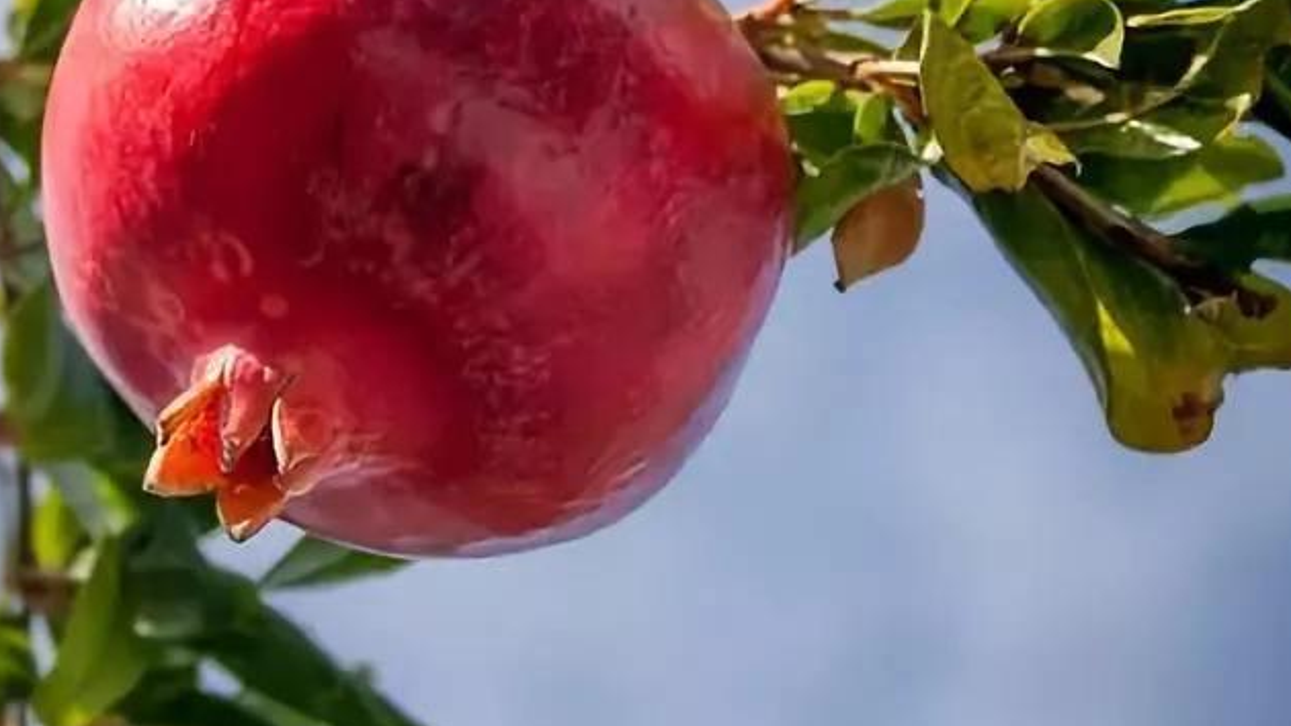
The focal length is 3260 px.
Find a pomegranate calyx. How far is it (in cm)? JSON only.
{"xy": [236, 441], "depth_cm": 36.8}
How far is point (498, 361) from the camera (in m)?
0.369
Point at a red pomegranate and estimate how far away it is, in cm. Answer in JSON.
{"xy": [412, 189], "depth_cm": 36.4}
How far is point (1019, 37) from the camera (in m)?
0.416
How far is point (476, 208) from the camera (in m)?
0.365
